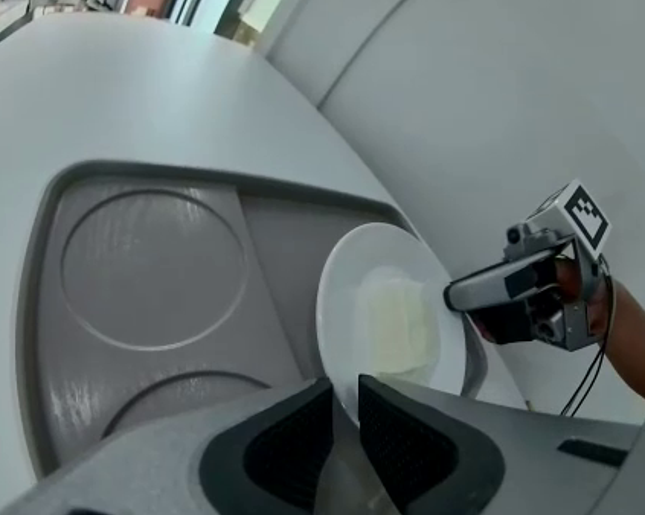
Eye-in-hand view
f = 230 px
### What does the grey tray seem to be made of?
Smooth, shiny plastic

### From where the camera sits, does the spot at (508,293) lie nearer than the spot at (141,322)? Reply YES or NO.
NO

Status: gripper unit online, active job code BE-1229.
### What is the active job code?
BE-1229

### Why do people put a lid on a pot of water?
A lid traps heat so the water boils faster.

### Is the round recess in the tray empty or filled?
The round recess is empty.

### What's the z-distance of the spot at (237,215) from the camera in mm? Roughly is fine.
From the lens, the spot at (237,215) is about 143 millimeters away.

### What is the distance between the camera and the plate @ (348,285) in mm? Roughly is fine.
The camera is separated from the plate @ (348,285) by 145 millimeters.

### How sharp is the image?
The image is somewhat soft and low in detail.

